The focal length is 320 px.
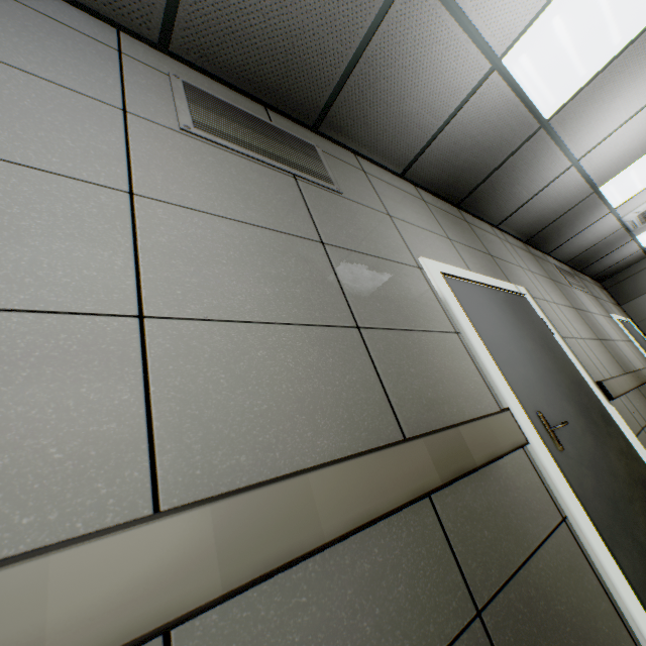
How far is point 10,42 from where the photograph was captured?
1130mm

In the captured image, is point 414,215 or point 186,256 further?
point 414,215

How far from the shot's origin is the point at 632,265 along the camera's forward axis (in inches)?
299

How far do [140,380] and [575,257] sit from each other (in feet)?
24.6

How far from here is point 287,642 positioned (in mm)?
654

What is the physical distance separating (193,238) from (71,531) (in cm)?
85

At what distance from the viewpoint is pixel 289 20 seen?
1752 mm

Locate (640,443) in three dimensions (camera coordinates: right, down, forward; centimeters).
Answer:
(267, 102, 272)

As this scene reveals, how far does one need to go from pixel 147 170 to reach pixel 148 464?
1.02 meters

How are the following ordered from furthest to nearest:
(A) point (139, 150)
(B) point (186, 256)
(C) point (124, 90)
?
(C) point (124, 90), (A) point (139, 150), (B) point (186, 256)

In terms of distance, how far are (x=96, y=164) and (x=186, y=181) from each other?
0.29 metres

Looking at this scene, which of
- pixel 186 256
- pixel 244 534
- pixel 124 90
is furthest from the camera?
pixel 124 90

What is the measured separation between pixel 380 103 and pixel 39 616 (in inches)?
111

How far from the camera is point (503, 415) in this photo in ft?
5.09

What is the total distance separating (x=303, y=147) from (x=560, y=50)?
2.12 meters

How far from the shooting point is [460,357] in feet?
5.72

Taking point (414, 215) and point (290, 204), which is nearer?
point (290, 204)

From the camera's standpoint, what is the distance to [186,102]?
61.3 inches

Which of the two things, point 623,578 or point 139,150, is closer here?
point 139,150

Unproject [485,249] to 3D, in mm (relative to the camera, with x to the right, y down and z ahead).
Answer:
(1670, -754, 3330)

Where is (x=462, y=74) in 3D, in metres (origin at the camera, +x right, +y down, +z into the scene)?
(1.00, -1.78, 2.31)

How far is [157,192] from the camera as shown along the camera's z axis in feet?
3.74

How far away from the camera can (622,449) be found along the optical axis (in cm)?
234
